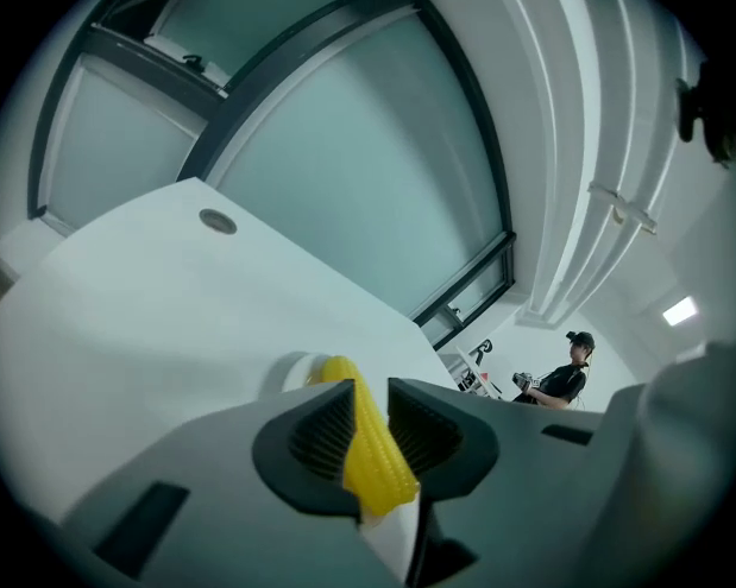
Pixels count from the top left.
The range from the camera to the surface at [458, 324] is 1991 mm.
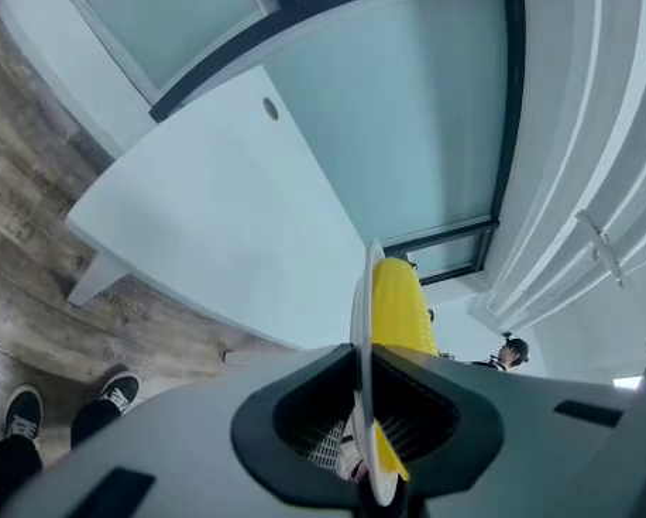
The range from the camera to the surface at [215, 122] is 289 mm.
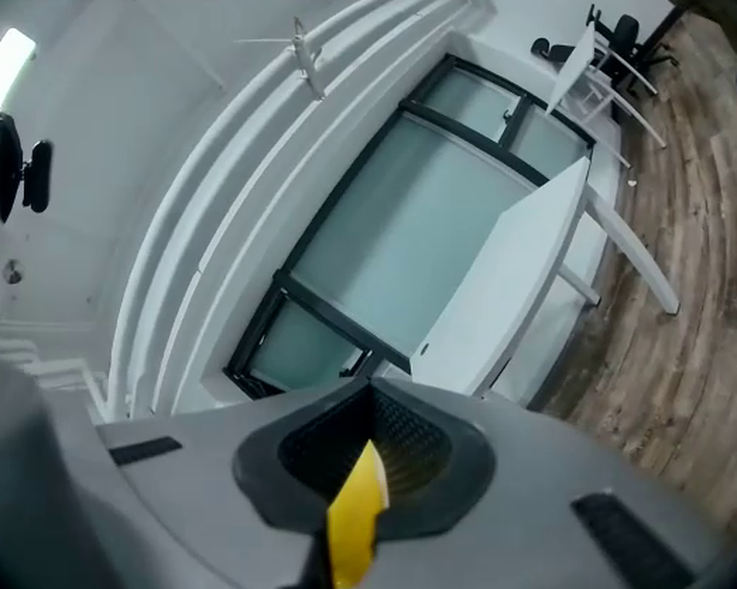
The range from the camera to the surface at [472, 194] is 1333 mm.
